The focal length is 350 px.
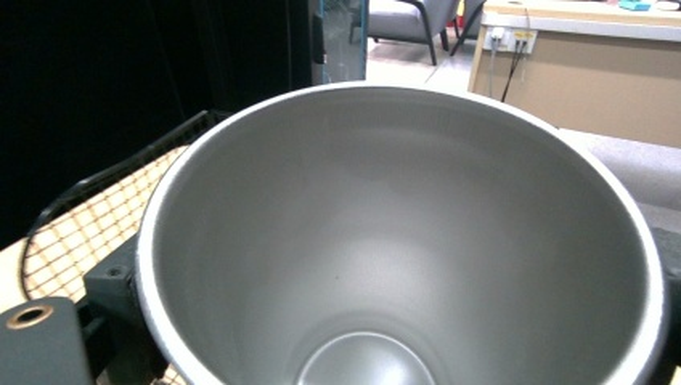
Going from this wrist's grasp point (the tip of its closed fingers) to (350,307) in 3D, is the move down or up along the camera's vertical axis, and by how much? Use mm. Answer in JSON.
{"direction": "down", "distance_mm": 44}

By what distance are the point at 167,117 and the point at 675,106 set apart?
6.028ft

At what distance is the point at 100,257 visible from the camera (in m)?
0.413

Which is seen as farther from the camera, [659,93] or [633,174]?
[633,174]

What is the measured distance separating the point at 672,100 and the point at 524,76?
480 mm

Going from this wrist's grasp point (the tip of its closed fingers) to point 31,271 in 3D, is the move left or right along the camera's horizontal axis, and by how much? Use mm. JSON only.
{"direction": "left", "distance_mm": 354}

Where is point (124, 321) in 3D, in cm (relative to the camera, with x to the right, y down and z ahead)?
(-4.2, 2.5, 6.7)

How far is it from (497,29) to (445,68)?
1.852 meters

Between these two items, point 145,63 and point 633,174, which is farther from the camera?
point 633,174

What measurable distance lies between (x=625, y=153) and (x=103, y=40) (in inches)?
98.04

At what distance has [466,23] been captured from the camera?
3.364 metres

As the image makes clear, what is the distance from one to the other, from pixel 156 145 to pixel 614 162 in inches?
88.77

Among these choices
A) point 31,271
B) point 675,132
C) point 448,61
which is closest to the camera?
point 31,271

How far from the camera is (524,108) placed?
1.422 metres

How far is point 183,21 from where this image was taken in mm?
1291

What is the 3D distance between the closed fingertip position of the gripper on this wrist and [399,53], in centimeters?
356.9

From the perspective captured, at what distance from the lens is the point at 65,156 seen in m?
1.026

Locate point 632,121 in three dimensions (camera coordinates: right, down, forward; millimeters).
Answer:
(1094, -267, 1297)

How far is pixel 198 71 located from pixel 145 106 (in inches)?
10.71

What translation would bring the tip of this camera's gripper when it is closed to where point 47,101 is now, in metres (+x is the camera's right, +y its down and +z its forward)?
(-0.813, -0.255, 0.840)

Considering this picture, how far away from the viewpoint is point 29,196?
3.162ft

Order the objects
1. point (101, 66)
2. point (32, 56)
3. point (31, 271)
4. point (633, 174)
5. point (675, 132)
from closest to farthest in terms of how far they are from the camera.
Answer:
point (31, 271) < point (32, 56) < point (101, 66) < point (675, 132) < point (633, 174)

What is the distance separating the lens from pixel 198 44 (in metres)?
1.366

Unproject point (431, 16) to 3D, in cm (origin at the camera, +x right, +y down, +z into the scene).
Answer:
(82.0, -157.4, 311.5)

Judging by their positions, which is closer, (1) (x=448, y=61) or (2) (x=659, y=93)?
(2) (x=659, y=93)

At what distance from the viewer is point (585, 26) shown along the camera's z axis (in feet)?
3.879

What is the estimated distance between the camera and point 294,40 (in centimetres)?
130.3
